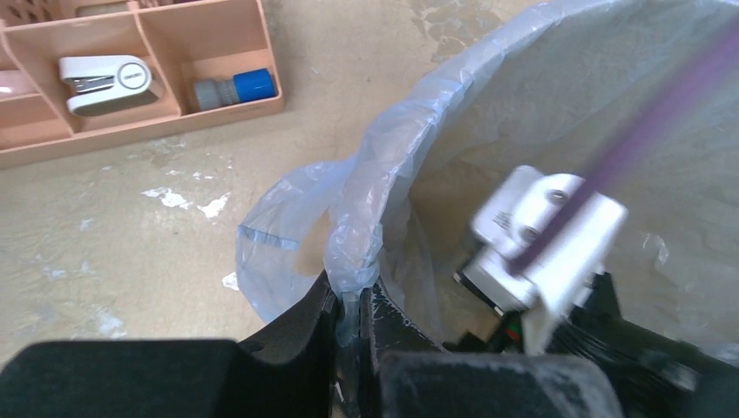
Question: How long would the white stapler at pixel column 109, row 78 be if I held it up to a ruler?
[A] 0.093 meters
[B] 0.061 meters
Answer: [B]

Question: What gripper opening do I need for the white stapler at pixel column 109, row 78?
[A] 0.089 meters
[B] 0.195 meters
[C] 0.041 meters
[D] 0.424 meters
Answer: [C]

